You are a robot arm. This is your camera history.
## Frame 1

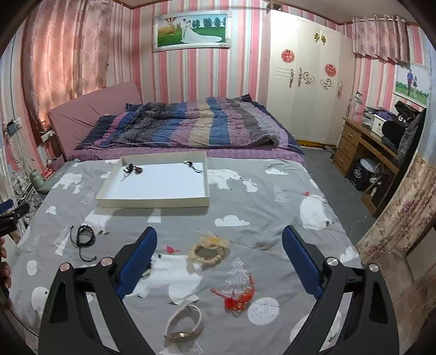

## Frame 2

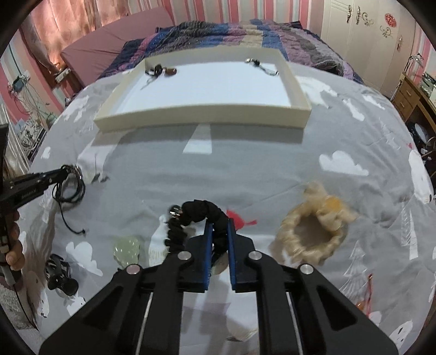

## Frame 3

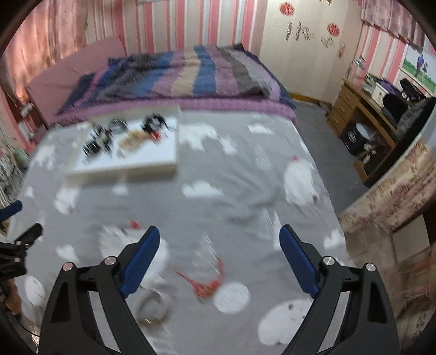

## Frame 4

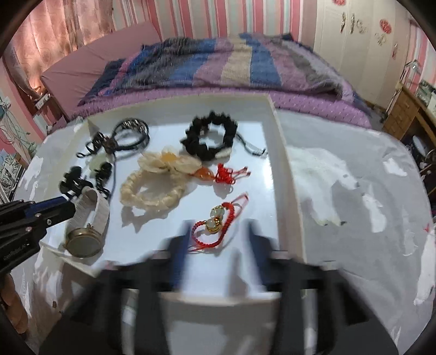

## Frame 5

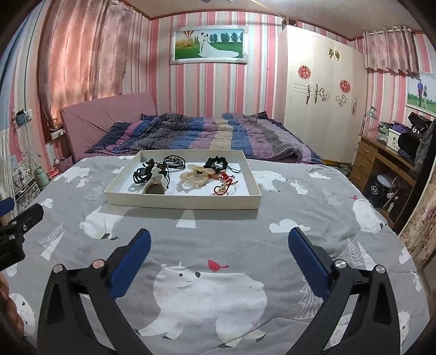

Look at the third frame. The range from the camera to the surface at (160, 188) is fourteen inches.
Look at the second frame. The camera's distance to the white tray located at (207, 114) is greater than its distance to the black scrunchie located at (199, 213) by three inches.
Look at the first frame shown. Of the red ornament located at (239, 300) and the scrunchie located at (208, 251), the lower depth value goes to the red ornament.
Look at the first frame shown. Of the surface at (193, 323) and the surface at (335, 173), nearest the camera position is the surface at (193, 323).
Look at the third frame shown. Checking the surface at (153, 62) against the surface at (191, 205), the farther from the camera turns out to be the surface at (153, 62).
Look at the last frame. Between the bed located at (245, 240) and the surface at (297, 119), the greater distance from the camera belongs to the surface at (297, 119).
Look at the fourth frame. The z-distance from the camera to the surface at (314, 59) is forty inches.
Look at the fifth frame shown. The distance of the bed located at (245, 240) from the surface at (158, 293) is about six inches.
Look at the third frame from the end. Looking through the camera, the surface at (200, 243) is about eleven inches away.
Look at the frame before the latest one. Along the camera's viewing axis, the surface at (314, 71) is thirty-one inches out.
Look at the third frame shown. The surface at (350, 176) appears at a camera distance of fifty-six inches.
